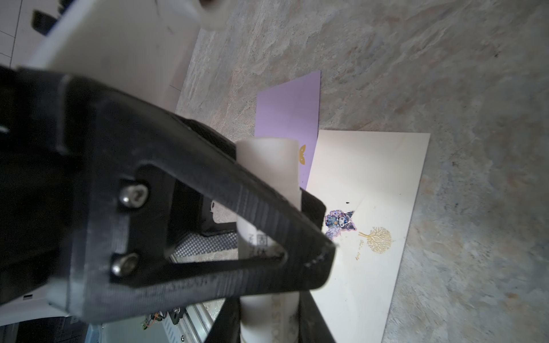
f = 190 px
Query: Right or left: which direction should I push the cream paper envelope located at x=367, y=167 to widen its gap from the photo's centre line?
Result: Right
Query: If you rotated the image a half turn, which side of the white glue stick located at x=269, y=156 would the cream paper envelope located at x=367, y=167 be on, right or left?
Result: Left
